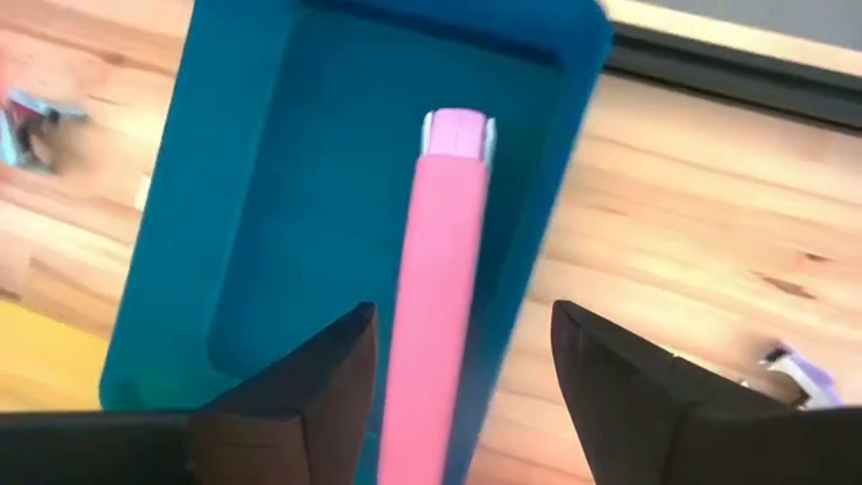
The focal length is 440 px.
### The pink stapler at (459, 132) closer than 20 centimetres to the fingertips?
Yes

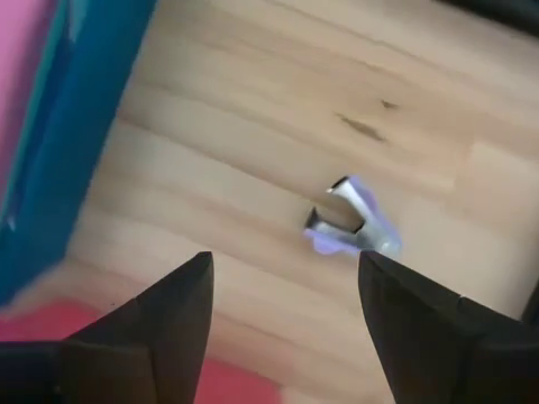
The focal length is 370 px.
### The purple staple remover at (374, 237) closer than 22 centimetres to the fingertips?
Yes

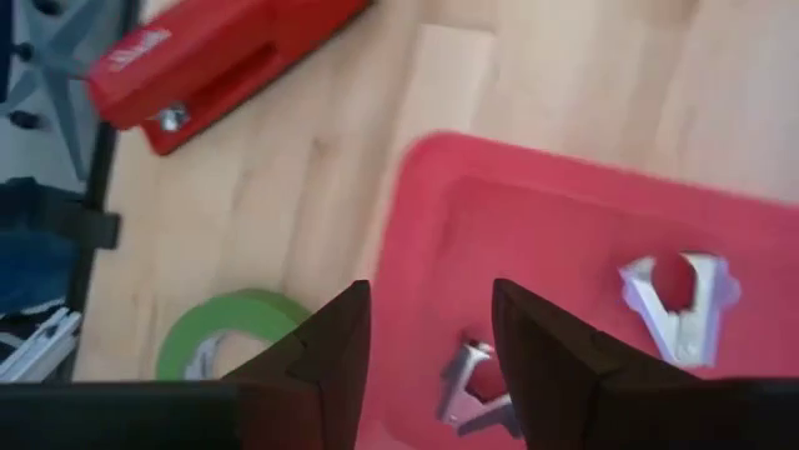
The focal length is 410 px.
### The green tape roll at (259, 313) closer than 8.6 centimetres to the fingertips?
No

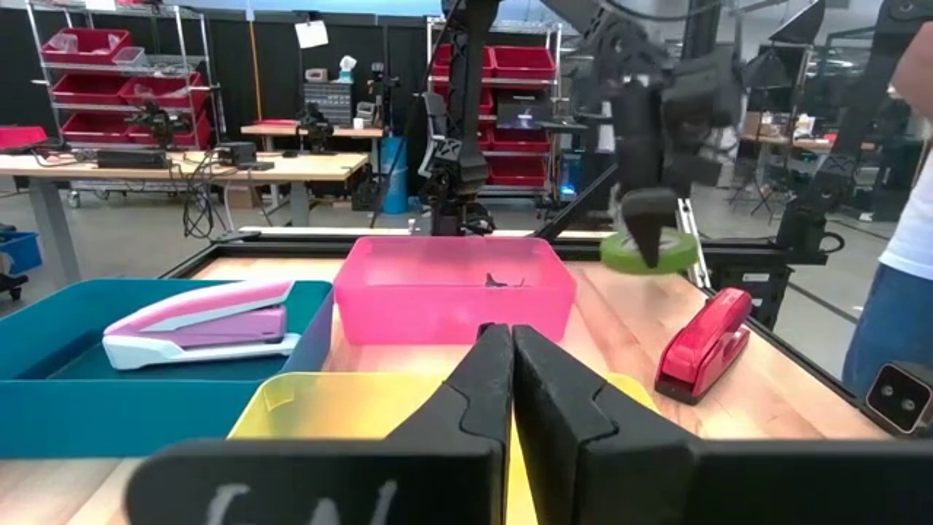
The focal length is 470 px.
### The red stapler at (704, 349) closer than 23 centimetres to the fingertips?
No

